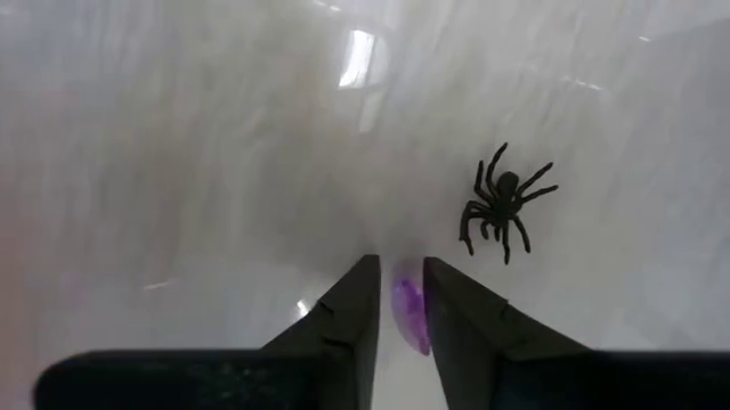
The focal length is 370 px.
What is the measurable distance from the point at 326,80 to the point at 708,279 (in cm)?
16.8

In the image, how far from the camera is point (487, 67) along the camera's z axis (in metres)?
0.093

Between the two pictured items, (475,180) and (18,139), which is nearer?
(18,139)

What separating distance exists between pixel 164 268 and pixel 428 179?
2.78 inches

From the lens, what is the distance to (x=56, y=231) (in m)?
0.082

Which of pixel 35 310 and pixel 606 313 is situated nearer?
pixel 35 310

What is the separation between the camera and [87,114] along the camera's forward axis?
0.075 metres

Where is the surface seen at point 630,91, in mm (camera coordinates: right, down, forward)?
(76, -34, 106)

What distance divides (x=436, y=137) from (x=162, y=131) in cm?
6.5

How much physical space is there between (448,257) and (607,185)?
57mm

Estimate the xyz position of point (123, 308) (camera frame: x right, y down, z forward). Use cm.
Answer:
(-6.1, 2.5, 9.1)

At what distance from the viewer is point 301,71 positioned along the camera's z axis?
0.271 ft

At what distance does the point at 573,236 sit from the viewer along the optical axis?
0.120 meters

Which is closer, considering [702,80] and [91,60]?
[91,60]

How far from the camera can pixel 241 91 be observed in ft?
0.266

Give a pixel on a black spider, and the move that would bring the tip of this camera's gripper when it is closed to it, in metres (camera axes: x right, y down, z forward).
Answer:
(502, 210), offset (0.029, -0.019, -0.002)

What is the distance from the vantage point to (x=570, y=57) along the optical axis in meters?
0.098

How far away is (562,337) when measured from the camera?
0.207 ft
